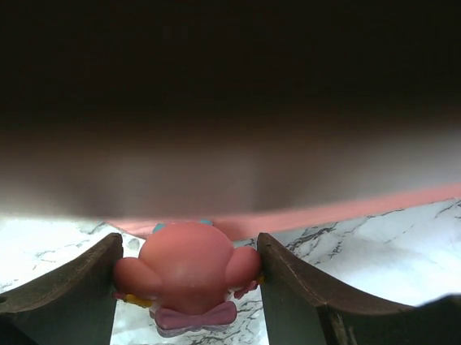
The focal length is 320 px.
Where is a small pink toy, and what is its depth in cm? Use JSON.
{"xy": [185, 275], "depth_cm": 11.9}
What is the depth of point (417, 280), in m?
0.193
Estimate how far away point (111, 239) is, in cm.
13.2
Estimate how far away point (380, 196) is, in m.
0.178
